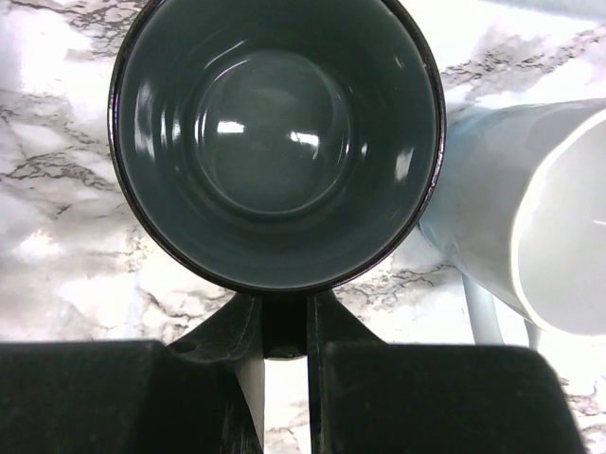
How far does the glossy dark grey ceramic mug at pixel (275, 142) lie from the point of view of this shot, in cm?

16.7cm.

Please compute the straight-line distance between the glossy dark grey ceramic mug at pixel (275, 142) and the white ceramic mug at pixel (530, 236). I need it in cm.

15.0cm.

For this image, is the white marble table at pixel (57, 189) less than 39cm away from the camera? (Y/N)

Y.

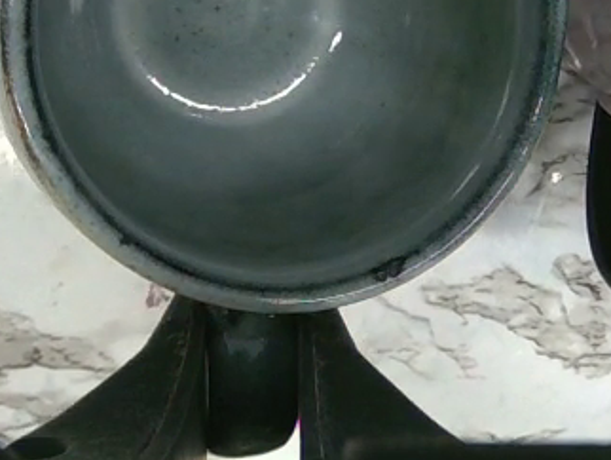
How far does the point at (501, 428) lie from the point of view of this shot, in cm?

25.0cm.

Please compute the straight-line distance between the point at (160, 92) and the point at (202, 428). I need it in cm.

6.1cm.

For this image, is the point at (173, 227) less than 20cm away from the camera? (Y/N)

Y.

